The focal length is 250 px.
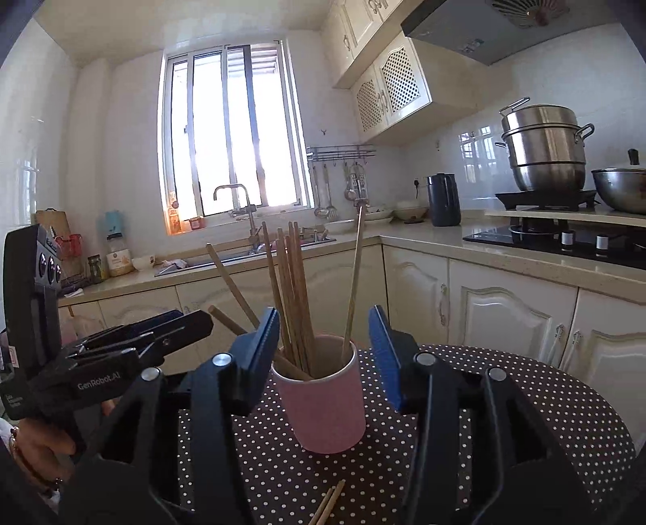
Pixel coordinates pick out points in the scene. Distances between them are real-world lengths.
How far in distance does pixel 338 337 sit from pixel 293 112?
5.256ft

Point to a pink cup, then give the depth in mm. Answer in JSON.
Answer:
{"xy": [326, 397], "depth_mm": 177}

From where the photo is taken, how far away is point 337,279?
1002mm

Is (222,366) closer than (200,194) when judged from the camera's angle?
Yes

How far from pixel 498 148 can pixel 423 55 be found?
1.807 ft

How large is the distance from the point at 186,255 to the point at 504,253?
1492mm

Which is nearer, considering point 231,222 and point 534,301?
point 534,301

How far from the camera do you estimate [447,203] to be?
95.6cm

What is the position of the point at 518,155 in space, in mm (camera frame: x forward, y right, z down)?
(512, 555, -267)

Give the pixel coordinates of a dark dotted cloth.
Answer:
(564, 408)

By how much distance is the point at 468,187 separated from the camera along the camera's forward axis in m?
1.160

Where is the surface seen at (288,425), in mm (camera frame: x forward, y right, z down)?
(240, -43, 211)

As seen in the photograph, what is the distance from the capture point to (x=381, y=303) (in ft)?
3.509

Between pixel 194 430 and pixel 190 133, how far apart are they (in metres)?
1.749

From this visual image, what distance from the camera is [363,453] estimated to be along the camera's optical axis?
0.185m

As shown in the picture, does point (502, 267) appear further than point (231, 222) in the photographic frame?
No

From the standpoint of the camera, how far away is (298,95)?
4.664 feet

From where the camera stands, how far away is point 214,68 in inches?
52.13

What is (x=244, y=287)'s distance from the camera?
898mm
